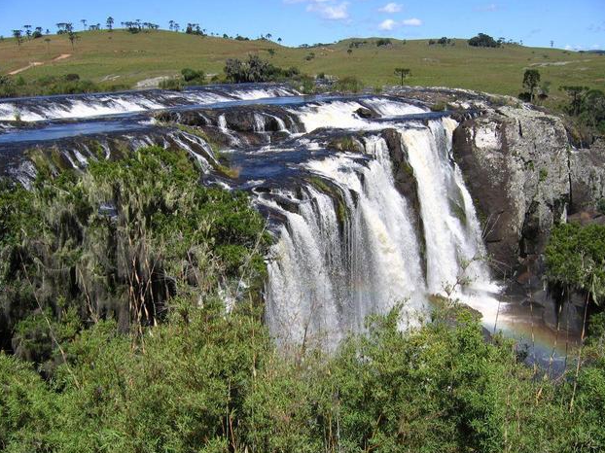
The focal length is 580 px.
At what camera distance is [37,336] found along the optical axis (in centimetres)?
1136

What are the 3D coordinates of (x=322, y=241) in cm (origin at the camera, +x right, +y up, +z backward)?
(70, -53, -2050)

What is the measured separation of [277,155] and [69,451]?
21.5 meters

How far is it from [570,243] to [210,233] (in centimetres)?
1469

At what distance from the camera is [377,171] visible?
26.1m

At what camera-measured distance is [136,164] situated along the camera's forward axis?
1456 centimetres

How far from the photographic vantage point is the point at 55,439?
23.8 ft

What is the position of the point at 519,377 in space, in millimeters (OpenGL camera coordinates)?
(3446, -2398, -9219)

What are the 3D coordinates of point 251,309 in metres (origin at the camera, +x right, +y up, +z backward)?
(-0.69, -1.13, -7.89)

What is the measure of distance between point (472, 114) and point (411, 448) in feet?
112

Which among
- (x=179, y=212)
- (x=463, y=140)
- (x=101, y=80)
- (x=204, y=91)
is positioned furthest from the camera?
(x=101, y=80)

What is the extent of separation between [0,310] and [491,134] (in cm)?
2683

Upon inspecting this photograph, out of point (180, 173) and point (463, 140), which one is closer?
point (180, 173)

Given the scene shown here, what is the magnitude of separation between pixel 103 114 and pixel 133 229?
27195 millimetres

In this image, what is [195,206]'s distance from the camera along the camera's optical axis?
14806 mm

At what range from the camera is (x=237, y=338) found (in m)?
7.27

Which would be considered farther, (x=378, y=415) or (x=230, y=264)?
(x=230, y=264)

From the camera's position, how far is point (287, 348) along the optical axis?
885 cm

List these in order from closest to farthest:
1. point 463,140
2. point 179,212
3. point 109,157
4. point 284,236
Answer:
point 179,212 < point 284,236 < point 109,157 < point 463,140

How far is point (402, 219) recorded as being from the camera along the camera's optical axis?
26486 millimetres

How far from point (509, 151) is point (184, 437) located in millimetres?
28635

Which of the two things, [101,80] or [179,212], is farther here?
[101,80]

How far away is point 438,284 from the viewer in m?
27.8
